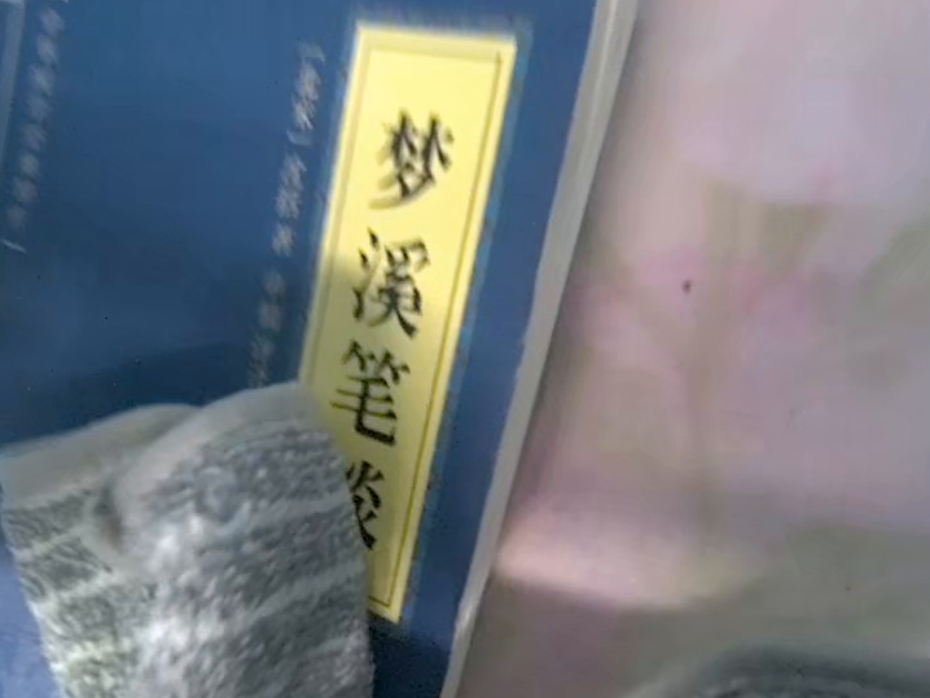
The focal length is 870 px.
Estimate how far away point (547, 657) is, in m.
0.161
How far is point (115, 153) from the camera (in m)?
0.166
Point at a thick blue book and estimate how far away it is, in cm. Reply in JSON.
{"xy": [284, 152], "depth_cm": 15.3}
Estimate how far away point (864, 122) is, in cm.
13.8
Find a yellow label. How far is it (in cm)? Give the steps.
Pixel: (430, 80)
Opposite edges: (315, 301), (460, 329)
Size in the image = √((460 - 315)² + (329 - 301)²) = 148 px
True size ≈ 2.6 cm
Distance = focal length · true size / size in the image = 870 · 2.6 / 148 = 15.3 cm
